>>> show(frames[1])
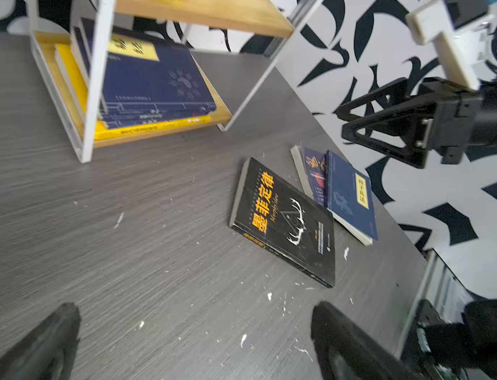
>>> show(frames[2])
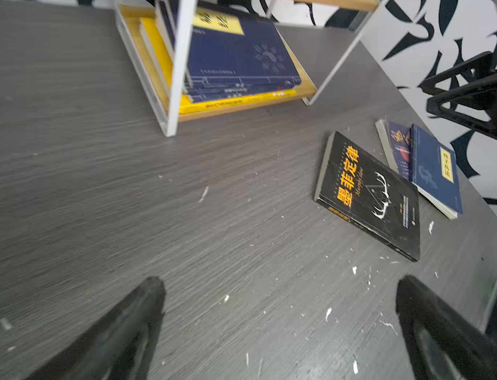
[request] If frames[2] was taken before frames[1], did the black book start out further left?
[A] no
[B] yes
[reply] [A] no
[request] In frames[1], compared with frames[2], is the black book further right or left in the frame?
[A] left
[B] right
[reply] [A] left
